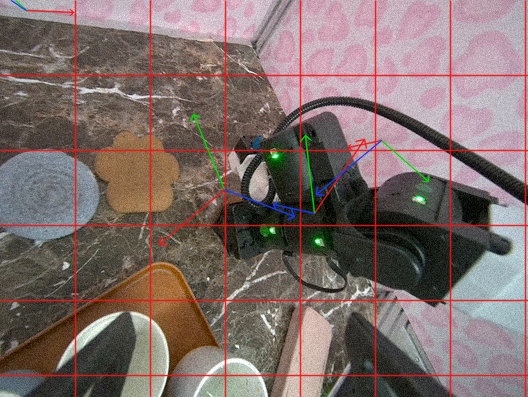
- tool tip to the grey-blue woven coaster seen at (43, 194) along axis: 182 mm
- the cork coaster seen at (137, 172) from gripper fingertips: 294 mm
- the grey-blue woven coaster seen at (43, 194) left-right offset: 232 mm to the left
